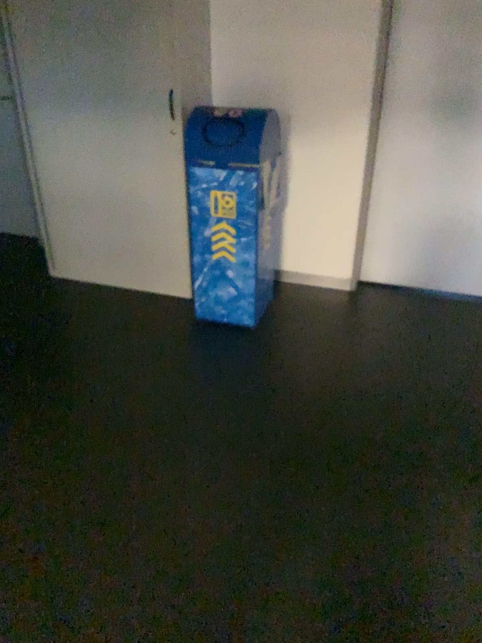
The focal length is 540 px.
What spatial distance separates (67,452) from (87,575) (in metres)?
0.57

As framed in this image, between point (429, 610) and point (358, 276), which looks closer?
point (429, 610)

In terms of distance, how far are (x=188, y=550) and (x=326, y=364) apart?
1208 millimetres

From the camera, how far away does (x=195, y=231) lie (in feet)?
9.37

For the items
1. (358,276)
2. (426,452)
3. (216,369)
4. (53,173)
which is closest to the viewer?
(426,452)

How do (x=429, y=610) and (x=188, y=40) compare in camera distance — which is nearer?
(x=429, y=610)

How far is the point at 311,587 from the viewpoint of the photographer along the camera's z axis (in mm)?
1591

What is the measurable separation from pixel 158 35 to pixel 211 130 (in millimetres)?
545

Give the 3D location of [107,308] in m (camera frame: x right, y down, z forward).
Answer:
(-0.76, -0.03, 3.12)

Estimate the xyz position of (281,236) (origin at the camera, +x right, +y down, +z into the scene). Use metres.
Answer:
(0.26, -0.49, 3.37)

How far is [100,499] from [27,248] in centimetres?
263

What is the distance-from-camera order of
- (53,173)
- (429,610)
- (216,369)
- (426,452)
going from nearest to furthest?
1. (429,610)
2. (426,452)
3. (216,369)
4. (53,173)

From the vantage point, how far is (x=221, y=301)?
293 cm

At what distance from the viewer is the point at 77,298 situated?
3236 mm

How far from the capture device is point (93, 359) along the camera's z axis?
266cm

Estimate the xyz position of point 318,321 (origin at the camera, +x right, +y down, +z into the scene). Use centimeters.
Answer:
(44, 4, 300)

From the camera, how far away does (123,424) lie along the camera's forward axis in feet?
7.32

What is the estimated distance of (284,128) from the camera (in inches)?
119

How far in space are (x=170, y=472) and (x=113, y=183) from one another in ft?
5.81

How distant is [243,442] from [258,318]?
97 centimetres

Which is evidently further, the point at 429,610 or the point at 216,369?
the point at 216,369

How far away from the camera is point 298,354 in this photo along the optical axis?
2.71 meters

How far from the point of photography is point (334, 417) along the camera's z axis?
228 centimetres
